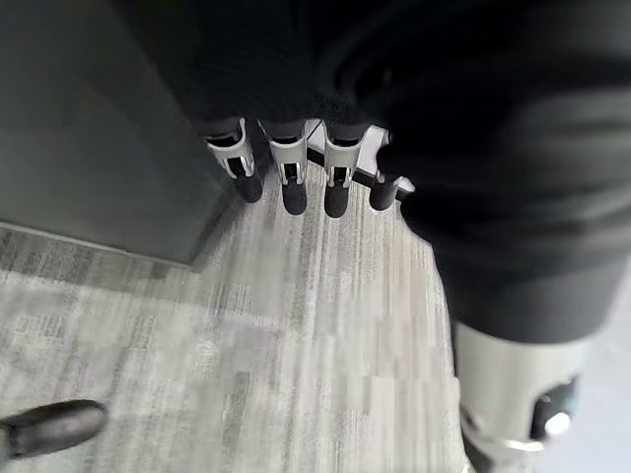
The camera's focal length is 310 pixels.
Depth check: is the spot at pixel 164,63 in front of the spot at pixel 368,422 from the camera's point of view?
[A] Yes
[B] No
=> A
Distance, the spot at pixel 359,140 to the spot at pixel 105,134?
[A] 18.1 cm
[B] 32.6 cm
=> A
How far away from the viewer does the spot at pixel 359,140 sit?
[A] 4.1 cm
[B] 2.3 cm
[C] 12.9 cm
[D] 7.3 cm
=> C
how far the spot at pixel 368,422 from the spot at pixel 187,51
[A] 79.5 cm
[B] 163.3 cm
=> A
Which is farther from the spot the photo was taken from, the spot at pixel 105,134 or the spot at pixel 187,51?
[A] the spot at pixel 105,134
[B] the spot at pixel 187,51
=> A
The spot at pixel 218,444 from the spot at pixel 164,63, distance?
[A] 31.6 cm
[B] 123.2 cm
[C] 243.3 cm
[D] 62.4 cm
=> D
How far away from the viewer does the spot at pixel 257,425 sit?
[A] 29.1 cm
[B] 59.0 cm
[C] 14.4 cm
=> B
